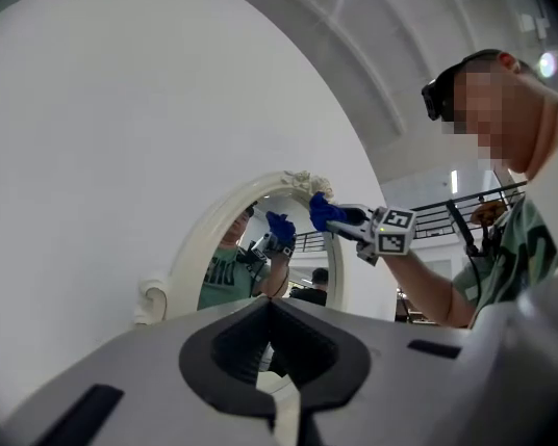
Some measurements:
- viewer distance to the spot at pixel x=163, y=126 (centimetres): 25.6
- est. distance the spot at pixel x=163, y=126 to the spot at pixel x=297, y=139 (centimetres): 45.2
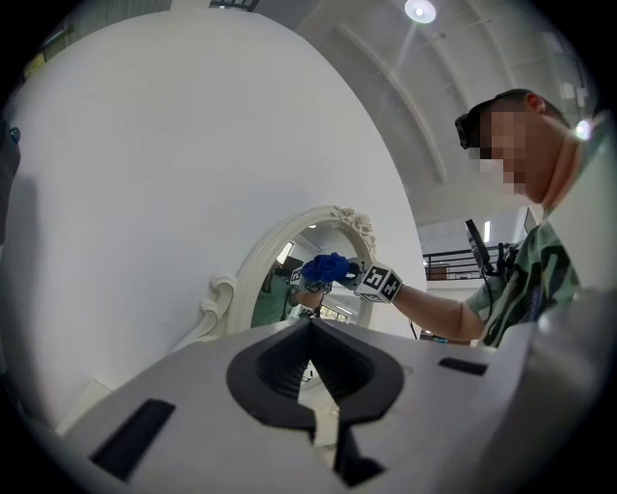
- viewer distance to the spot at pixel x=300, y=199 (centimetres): 44.2
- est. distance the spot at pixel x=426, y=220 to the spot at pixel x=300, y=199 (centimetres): 618.7
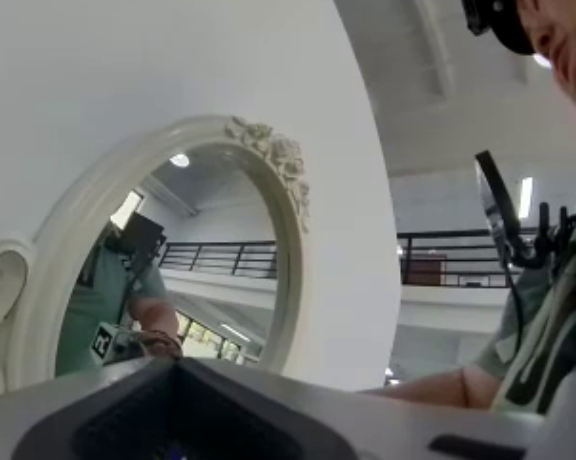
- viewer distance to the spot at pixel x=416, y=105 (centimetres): 503.5
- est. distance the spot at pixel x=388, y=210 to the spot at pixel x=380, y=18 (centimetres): 404.3
